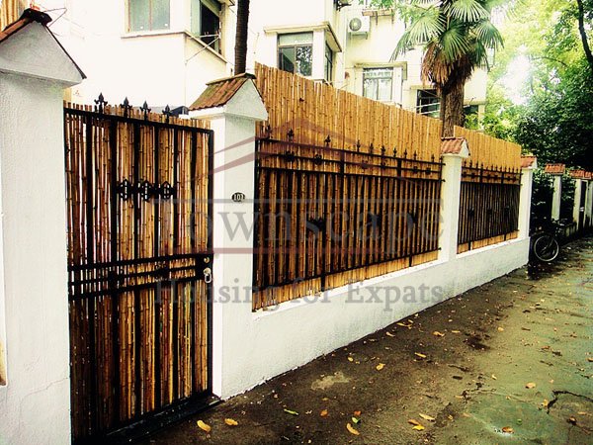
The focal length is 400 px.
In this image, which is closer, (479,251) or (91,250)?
(91,250)

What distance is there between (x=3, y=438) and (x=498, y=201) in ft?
30.6

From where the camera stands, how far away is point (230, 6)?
11.2 metres

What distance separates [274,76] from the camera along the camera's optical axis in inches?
156

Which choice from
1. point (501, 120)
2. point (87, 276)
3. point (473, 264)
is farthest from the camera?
point (501, 120)

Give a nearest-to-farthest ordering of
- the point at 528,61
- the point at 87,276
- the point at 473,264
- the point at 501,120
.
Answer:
the point at 87,276, the point at 473,264, the point at 501,120, the point at 528,61

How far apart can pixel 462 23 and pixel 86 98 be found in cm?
990

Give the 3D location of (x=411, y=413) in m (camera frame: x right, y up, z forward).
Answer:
(1.01, -1.68, 3.54)

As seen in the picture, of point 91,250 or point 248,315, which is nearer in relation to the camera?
point 91,250

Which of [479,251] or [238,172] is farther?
[479,251]

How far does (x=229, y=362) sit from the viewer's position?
362 cm

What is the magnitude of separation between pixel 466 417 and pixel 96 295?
3.19 metres

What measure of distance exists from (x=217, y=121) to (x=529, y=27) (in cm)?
2909

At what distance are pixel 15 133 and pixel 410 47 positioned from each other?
1142 cm

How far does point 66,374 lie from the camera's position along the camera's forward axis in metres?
2.61

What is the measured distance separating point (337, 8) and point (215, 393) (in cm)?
1541

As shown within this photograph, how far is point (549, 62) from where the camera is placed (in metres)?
23.5

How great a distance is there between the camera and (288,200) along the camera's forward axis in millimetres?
4211

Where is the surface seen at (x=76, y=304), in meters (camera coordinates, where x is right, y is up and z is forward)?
(-1.50, -0.56, 2.75)

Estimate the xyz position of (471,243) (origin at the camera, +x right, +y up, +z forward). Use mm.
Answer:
(3478, -421, 7992)

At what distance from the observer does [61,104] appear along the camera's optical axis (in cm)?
250

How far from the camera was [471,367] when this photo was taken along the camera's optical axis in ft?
14.8

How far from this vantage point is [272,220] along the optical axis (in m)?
4.07
